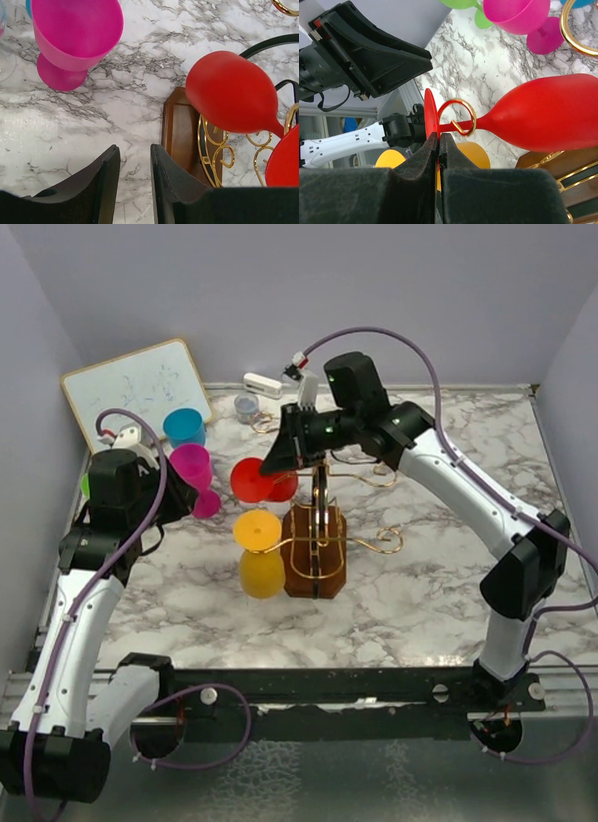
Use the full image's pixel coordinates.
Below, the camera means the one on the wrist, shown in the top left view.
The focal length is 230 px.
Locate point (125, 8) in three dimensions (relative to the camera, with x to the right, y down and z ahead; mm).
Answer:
(-44, -185, 419)

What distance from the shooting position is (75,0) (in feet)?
0.81

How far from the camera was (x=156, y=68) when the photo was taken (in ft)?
1.42

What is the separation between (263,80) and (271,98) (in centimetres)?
1.8

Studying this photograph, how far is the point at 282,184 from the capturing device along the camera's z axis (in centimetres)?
15.1

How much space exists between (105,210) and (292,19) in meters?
0.75

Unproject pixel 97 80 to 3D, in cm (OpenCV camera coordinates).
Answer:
(-8.6, -5.0, 37.9)

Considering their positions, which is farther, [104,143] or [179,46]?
[179,46]

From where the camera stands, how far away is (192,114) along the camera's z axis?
0.43 m

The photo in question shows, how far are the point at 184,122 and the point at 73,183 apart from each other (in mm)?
355

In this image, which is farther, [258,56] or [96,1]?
[258,56]

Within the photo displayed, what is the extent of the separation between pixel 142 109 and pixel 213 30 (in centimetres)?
25.1

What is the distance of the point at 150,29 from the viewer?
1.435ft

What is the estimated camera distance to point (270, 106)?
0.724 ft

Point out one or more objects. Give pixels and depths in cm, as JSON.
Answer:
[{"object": "marble-veined bench", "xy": [150, 11], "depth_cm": 44.2}, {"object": "magenta goblet", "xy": [76, 20], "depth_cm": 27.4}]

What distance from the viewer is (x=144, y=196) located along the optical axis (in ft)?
1.27

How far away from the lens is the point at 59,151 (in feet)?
1.11

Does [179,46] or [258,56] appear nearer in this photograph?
[179,46]
